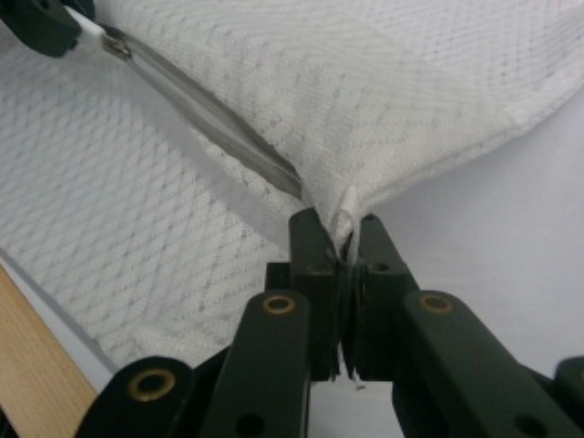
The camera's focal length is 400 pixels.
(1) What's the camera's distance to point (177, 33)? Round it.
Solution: 16 centimetres.
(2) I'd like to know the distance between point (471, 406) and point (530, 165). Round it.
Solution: 15 centimetres.
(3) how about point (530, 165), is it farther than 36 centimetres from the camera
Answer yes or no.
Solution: No.
